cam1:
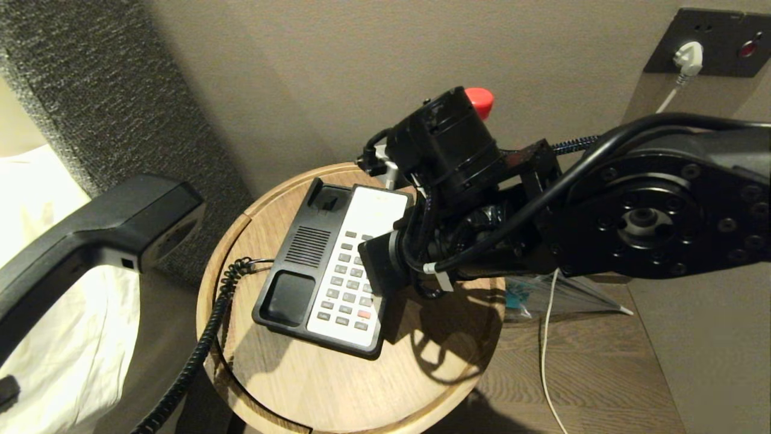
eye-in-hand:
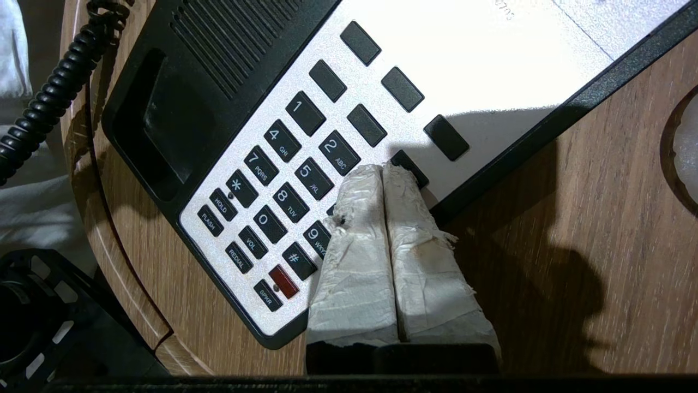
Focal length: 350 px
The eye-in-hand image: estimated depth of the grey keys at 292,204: 5.6 inches
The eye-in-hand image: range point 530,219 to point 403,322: 4.1 inches
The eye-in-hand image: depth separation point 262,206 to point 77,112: 3.1 inches
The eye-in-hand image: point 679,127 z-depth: 4.8 inches
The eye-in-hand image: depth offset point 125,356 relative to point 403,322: 12.0 inches
